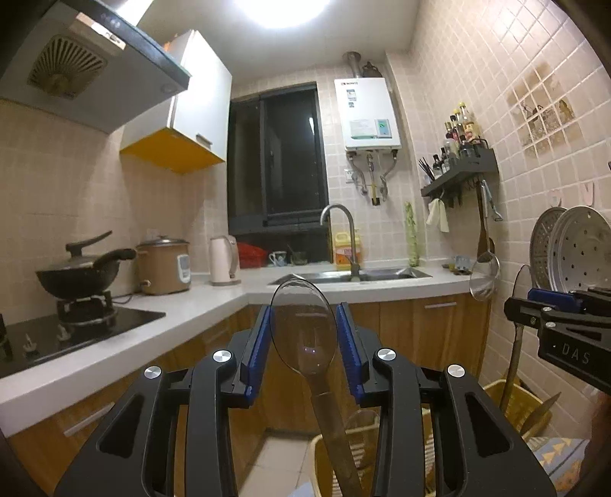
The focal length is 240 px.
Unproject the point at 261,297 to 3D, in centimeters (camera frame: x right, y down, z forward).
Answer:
(-17.6, 17.3, 89.8)

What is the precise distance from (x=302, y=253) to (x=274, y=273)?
271 millimetres

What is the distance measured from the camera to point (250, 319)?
927mm

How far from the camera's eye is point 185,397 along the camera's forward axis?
6.2cm

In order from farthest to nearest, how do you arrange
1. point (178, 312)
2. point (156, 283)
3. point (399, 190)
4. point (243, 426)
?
point (399, 190), point (156, 283), point (243, 426), point (178, 312)

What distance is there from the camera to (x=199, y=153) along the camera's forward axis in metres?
1.065

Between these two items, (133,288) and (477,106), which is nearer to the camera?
(477,106)

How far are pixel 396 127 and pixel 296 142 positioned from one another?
686 mm

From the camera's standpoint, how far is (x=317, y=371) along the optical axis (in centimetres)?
11.5

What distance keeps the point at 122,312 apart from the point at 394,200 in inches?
57.59

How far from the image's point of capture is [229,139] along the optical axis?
63.33 inches

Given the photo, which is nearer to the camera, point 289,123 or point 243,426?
point 243,426

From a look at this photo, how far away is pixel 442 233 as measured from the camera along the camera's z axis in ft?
3.778

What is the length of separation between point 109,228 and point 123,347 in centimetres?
75.4

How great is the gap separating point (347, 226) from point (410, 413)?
53.69 inches

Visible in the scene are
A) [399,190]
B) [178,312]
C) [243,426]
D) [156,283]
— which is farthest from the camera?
[399,190]

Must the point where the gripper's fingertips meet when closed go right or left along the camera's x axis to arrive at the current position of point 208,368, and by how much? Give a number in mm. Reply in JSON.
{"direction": "left", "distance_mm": 33}

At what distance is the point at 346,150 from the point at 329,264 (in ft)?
2.405

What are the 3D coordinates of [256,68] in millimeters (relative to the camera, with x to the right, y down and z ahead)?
(-379, -1408, 1359)

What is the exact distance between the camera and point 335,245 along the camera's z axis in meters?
1.368

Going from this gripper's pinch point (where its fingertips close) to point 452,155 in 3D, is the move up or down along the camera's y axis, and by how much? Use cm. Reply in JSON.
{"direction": "up", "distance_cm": 43.4}

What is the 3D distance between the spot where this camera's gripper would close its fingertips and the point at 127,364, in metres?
0.430

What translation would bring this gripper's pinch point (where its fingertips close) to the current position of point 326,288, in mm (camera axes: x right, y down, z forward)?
(77, 98, 760)

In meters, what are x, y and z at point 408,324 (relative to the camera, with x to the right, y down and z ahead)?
(0.394, 0.272, 0.816)

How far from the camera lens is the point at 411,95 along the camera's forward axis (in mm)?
1140

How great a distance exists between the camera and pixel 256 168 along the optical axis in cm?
157.4

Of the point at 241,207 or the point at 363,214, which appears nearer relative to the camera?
the point at 363,214
